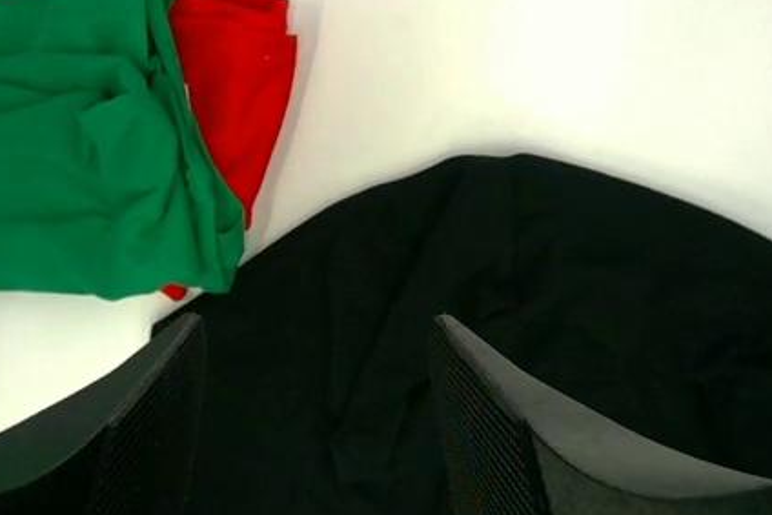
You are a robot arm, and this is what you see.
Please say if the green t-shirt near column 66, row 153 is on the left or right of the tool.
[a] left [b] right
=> [a]
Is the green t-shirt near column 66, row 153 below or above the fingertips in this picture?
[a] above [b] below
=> [a]
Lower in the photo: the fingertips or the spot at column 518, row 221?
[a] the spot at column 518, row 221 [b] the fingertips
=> [b]
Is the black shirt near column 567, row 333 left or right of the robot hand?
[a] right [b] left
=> [a]
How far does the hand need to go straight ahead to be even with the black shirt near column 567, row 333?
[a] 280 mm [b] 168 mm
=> [b]
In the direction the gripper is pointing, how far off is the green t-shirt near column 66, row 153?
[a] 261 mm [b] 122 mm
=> [a]
